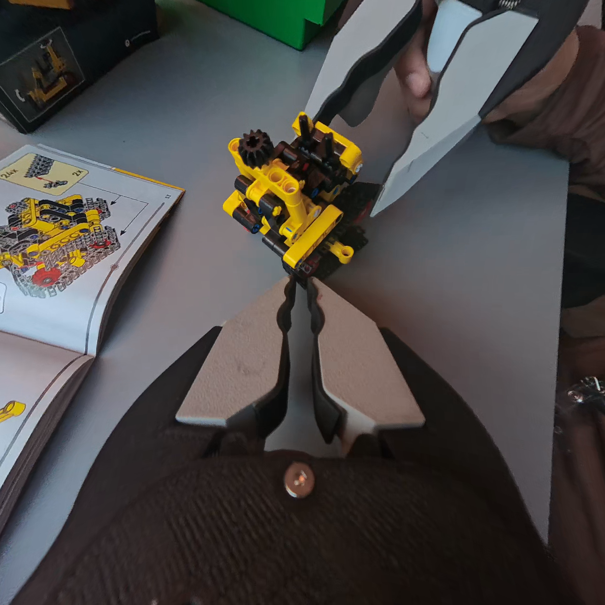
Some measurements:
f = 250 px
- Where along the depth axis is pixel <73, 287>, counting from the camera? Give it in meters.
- 0.13 metres
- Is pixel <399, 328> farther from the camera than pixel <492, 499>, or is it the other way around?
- pixel <399, 328>
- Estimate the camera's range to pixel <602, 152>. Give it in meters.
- 0.21 metres
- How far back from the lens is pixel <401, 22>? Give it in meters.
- 0.13 metres
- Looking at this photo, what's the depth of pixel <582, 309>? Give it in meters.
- 0.94 metres
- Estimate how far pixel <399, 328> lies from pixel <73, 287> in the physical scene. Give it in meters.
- 0.19 metres
